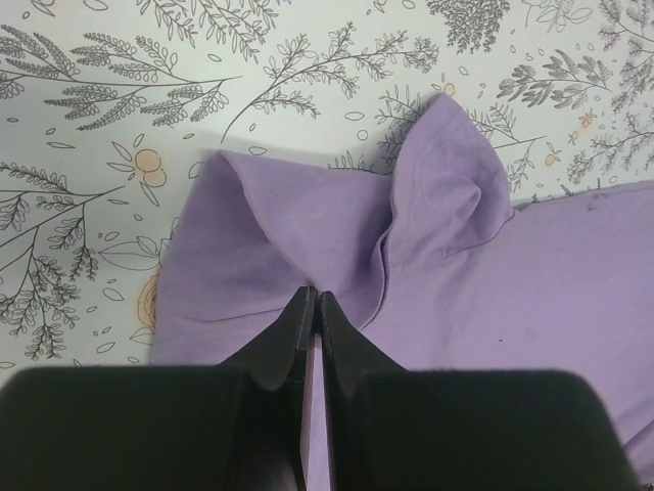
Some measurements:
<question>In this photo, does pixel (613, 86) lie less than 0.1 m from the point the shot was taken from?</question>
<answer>No.</answer>
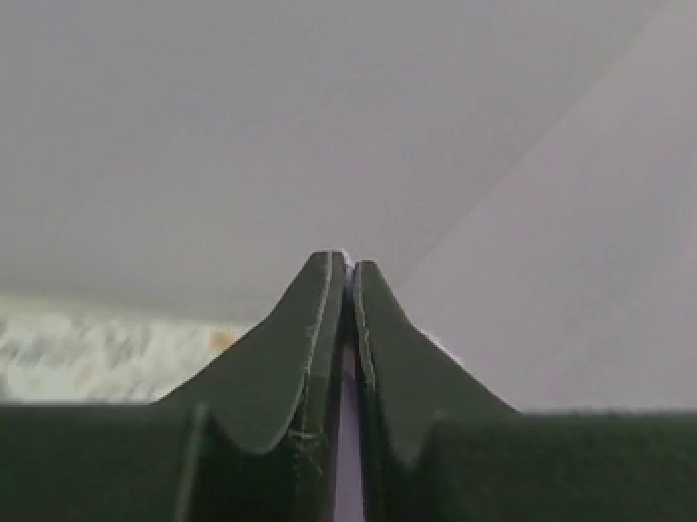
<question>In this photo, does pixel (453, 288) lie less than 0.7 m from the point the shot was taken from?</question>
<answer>No.</answer>
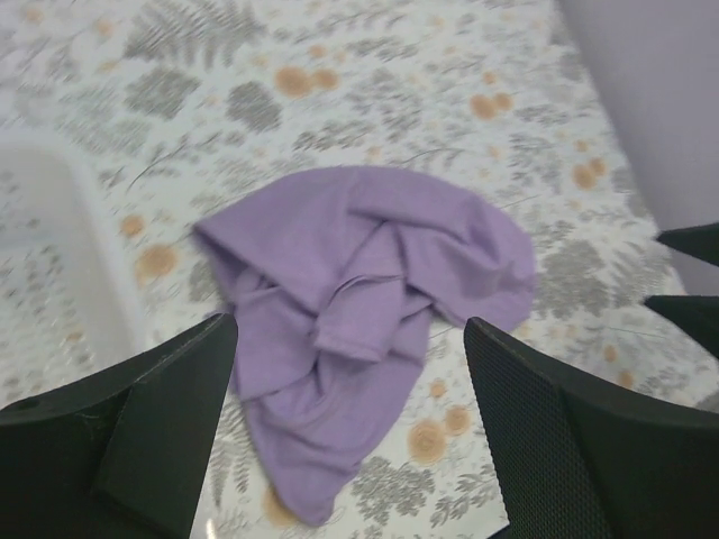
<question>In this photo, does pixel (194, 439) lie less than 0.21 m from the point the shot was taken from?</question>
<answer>Yes.</answer>
